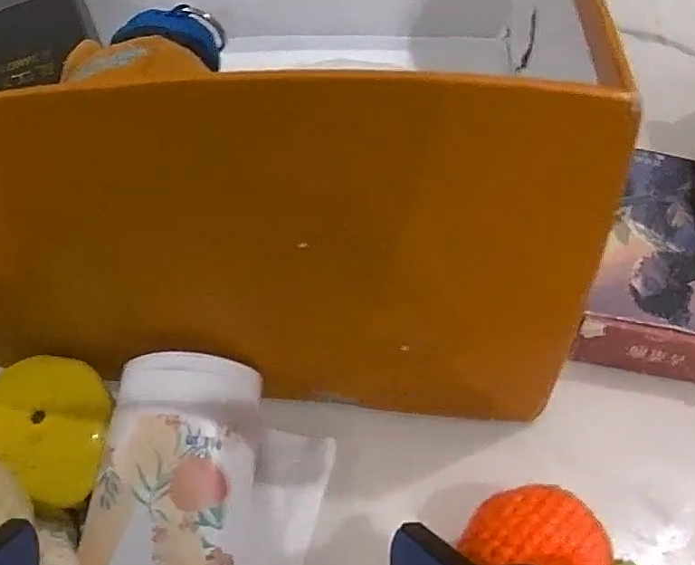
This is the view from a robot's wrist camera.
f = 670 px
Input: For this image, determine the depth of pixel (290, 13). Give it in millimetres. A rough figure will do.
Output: About 324 mm
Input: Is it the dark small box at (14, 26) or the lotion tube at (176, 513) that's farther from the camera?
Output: The dark small box
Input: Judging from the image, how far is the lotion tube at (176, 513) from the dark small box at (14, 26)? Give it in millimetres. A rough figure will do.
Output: About 226 mm
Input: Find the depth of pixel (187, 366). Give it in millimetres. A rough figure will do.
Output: About 182 mm
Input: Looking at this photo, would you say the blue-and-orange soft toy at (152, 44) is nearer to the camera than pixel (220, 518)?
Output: No
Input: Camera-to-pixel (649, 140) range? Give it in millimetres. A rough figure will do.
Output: About 278 mm
